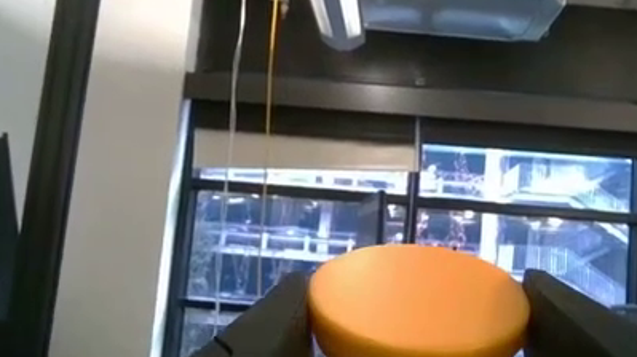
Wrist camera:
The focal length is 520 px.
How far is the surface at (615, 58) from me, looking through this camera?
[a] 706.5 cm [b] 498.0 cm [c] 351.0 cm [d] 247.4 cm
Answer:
[c] 351.0 cm
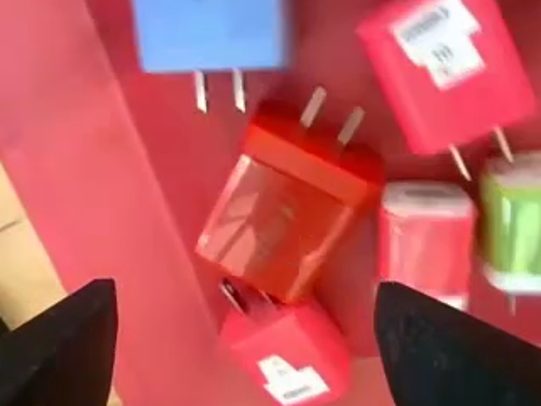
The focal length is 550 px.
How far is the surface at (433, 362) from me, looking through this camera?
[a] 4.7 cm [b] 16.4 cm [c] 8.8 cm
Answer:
[c] 8.8 cm
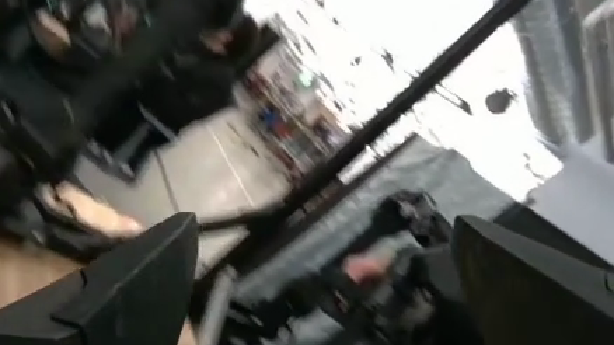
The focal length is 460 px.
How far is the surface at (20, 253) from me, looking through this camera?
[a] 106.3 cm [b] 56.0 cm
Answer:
[b] 56.0 cm
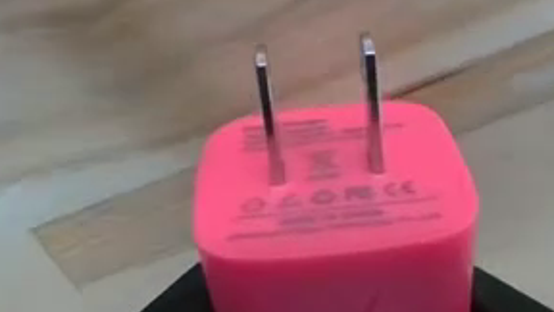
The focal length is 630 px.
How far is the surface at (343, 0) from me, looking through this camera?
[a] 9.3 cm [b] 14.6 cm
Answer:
[a] 9.3 cm
